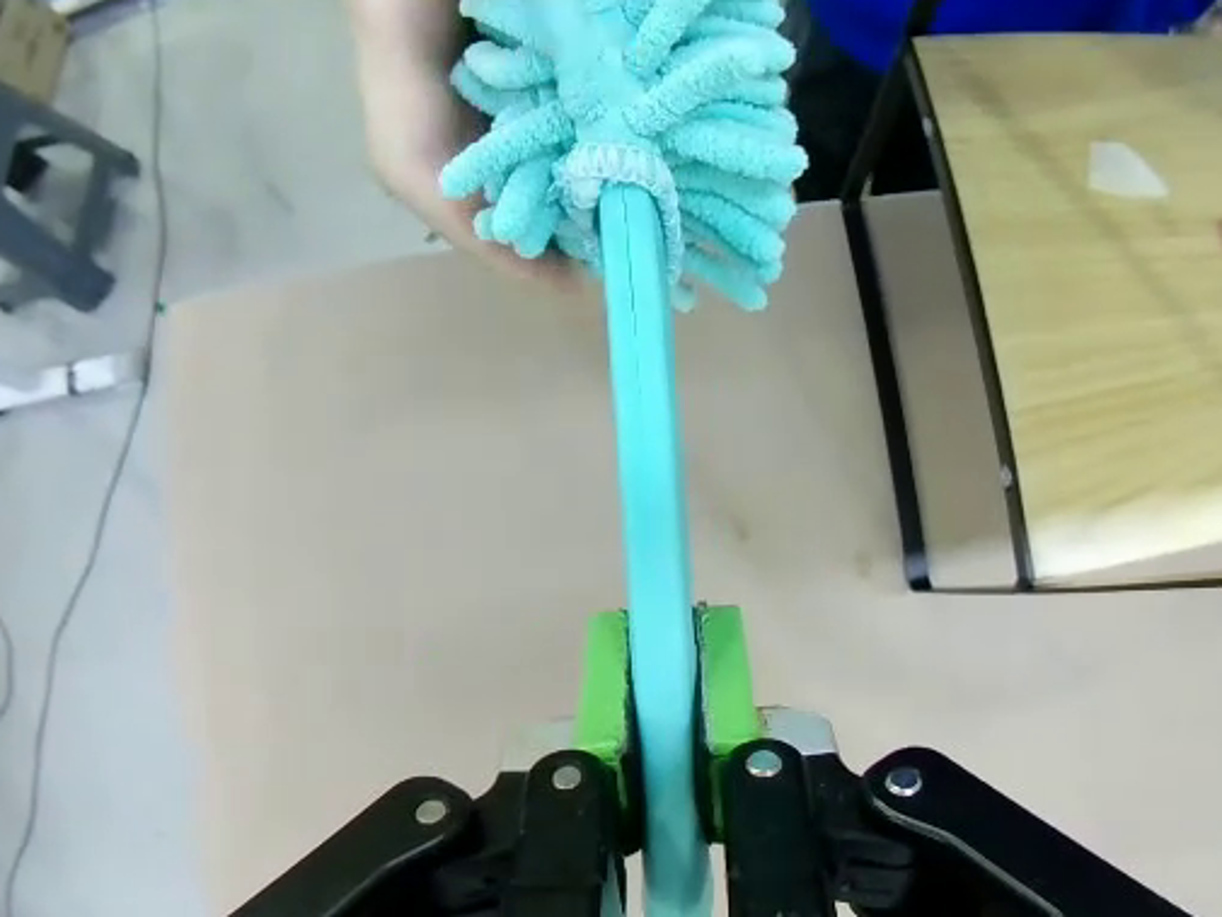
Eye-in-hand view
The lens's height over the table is 0.433m.
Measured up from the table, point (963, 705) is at 0.000m.
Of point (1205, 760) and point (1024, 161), point (1024, 161) is higher.
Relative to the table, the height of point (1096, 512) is 0.162m.
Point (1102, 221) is 0.163m above the table.
